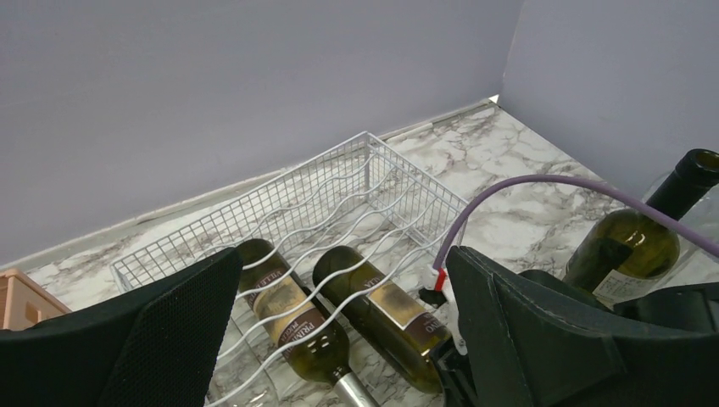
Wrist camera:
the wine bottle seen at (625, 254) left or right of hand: right
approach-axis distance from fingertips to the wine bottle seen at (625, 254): 11 centimetres
